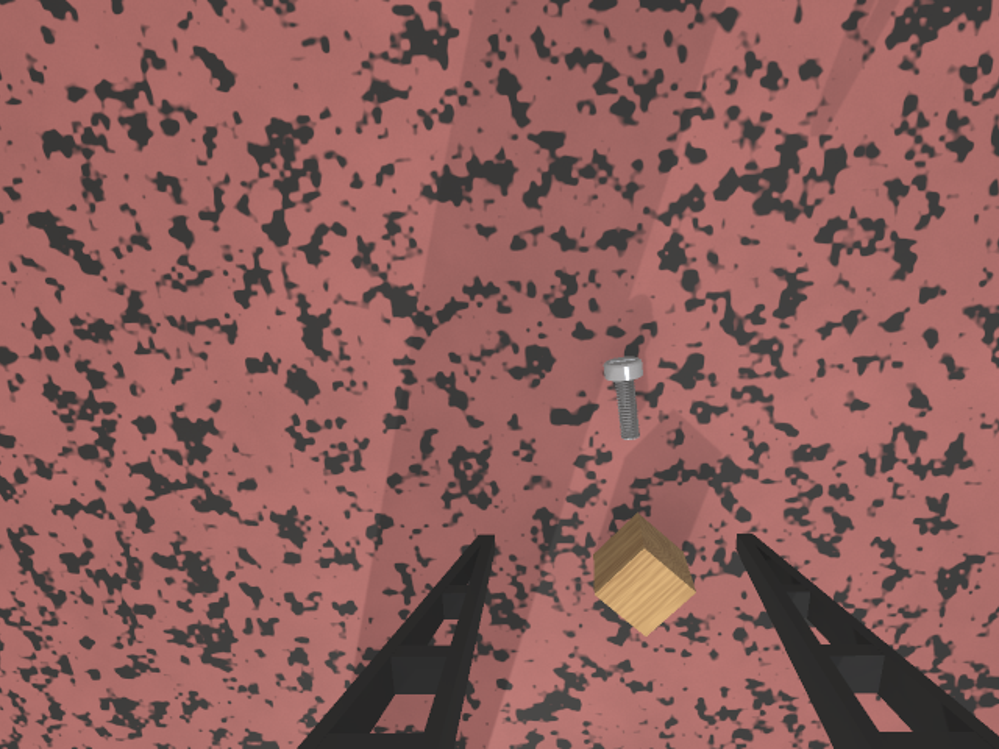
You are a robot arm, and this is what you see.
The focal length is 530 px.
Advance the TCP 3 inches along its approach direction: would it remain short of the cube? (Y/N)
=> N
Advance the TCP 5 inches along its approach direction: would it remain short of the bolt? (Y/N)
=> N
Advance the TCP 1 inch along its approach direction: would it remain short of pixel <217, 727>? (Y/N)
=> Y
Advance the TCP 2 inches along its approach direction: would it remain short of pixel <91, 295>? (Y/N)
=> Y
